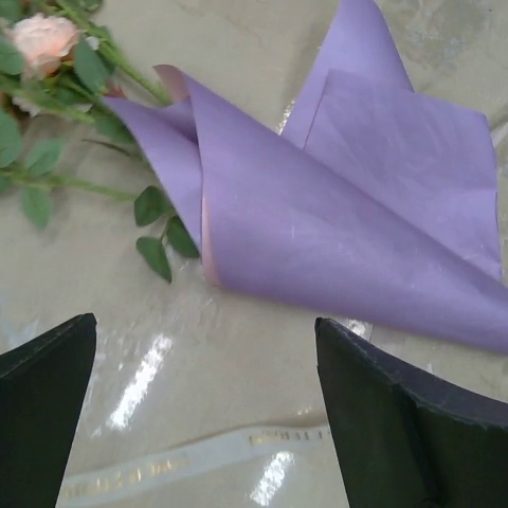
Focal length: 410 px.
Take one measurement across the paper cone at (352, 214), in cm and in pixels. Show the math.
Physical size: about 22.3 cm
Edges: (206, 267), (495, 163)
Apparent size = sqrt((495 - 206)^2 + (267 - 163)^2) = 307 px
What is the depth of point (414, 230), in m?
0.272
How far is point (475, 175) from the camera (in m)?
0.302
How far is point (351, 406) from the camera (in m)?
0.107
